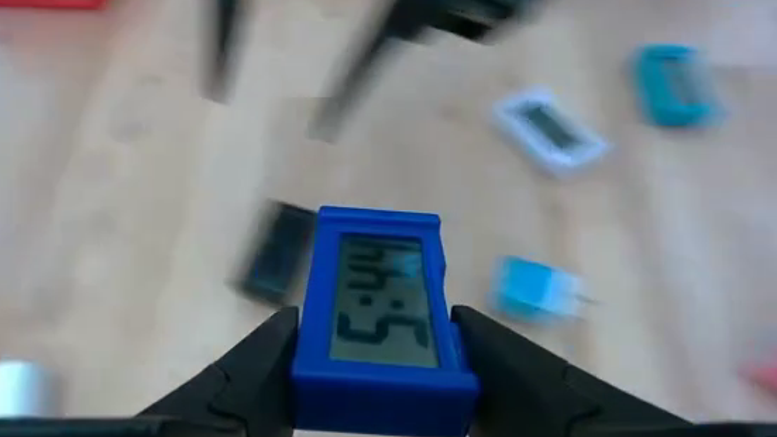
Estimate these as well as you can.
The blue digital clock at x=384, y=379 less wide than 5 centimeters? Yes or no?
yes
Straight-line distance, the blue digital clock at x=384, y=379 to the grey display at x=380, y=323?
around 1.4 centimeters
